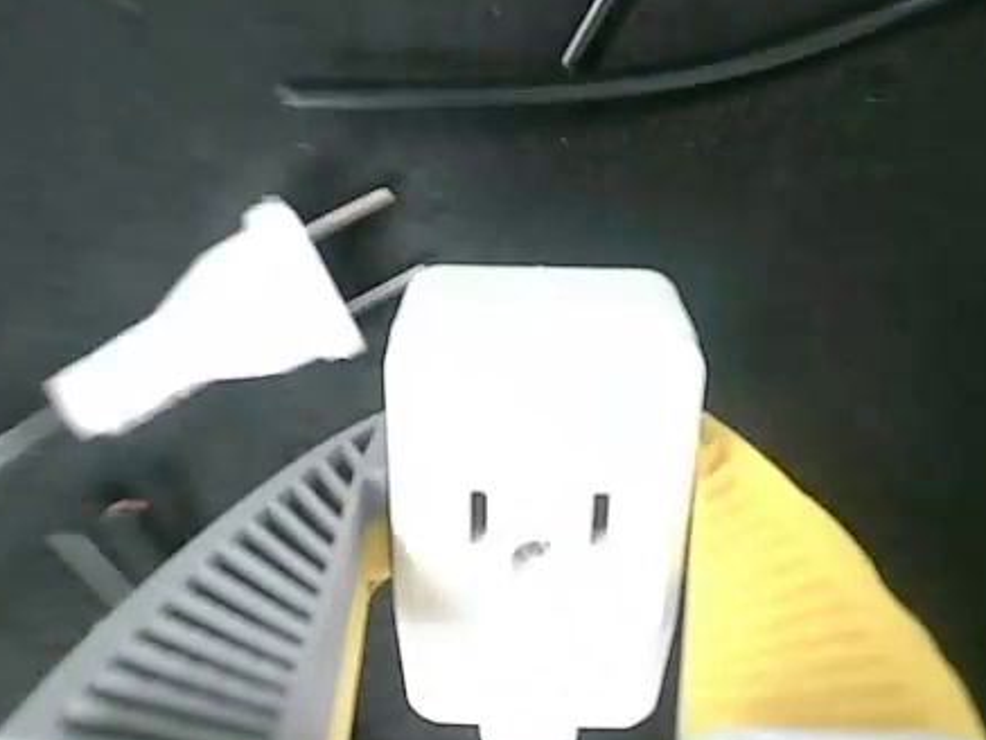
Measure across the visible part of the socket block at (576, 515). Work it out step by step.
Actual size ≈ 3.1 cm
Opposite edges: (389, 515), (689, 515)
Size in pixels = 689 - 389 = 300 px
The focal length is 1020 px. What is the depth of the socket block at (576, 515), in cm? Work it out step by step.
Distance from the camera = focal length * actual size / size in pixels = 1020 * 3.1 / 300 = 10.5 cm
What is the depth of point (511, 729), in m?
0.12
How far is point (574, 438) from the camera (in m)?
0.10
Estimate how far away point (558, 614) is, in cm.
10.9
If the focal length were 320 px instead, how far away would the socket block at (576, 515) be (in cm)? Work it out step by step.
Distance from the camera = focal length * actual size / size in pixels = 320 * 3.1 / 300 = 3.3 cm
